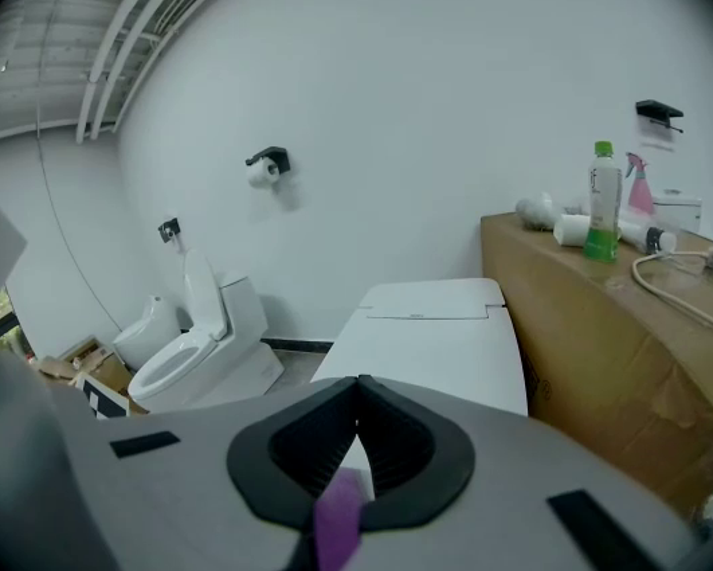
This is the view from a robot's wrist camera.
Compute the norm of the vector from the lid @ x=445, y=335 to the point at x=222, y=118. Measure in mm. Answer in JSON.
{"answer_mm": 1354}
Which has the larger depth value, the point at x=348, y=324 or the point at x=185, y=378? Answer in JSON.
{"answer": "point at x=185, y=378"}
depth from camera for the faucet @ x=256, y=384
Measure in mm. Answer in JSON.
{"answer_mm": null}
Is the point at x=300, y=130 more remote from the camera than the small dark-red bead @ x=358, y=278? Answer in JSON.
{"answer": null}
